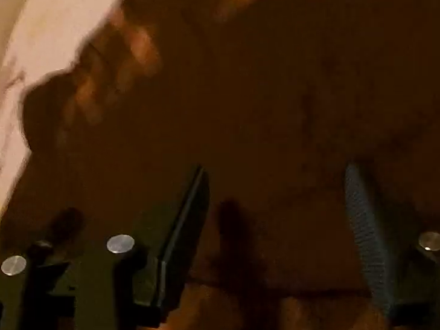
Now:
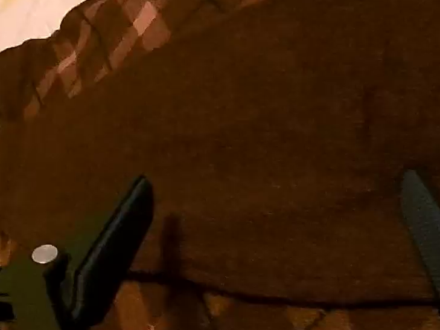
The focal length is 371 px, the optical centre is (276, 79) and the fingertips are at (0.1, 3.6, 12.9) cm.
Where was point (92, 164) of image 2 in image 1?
[108, 181]
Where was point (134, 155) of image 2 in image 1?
[138, 169]
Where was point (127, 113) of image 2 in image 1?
[131, 132]
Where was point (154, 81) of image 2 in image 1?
[149, 101]
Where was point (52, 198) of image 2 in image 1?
[82, 214]
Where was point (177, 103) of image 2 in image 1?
[166, 118]
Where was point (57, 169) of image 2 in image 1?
[83, 188]
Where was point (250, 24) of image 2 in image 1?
[220, 41]
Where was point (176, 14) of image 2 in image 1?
[163, 37]
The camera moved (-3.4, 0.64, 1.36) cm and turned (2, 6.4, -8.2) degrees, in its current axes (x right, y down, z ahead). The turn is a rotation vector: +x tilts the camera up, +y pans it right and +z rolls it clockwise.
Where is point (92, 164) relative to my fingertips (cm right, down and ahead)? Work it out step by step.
Same point in image 1: (108, 181)
Lens distortion: large, but it has little effect on this depth
With the camera's turn undone = (108, 181) rotated by (-2, -6.4, 8.2) degrees = (38, 172)
Disparity in x = 38 - 92 = -54 px
Pixels from centre = 38 - 276 = -238 px
Depth = (focal length * move right - pixels from centre * move ahead) / disparity = (371 * (-3.4) - (-238) * 1.36) / (-54) = (-1261.4 - (-323.68)) / (-54) = -937.72 / (-54) = 17.4 cm
Right of the camera: about -9.8 cm
Down from the camera: about 4.5 cm
From the fingertips = (right, down, depth) - fingertips = (-9.8, 4.5, 17.4) - (0.1, 3.6, 12.9) = (-9.9, 0.9, 4.5) cm
Would the fingertips close on that exact spot? no
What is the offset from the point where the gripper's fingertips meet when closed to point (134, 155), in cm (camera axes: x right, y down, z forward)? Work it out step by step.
Same point in image 1: (138, 169)
Lens distortion: large, but it has little effect on this depth
With the camera's turn undone = (138, 169) rotated by (-2, -6.4, 8.2) degrees = (74, 163)
Disparity in x = 74 - 134 = -60 px
Pixels from centre = 74 - 276 = -202 px
Depth = (focal length * move right - pixels from centre * move ahead) / disparity = (371 * (-3.4) - (-202) * 1.36) / (-60) = (-1261.4 - (-274.72)) / (-60) = -986.68 / (-60) = 16.4 cm
Right of the camera: about -6.8 cm
Down from the camera: about 3.6 cm
From the fingertips = (right, down, depth) - fingertips = (-6.8, 3.6, 16.4) - (0.1, 3.6, 12.9) = (-6.9, 0.0, 3.5) cm
Would the fingertips close on that exact spot? no
